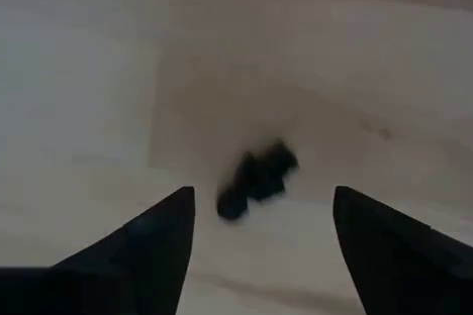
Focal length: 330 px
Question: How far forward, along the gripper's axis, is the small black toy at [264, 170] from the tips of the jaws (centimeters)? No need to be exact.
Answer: 2 centimeters in the pointing direction.

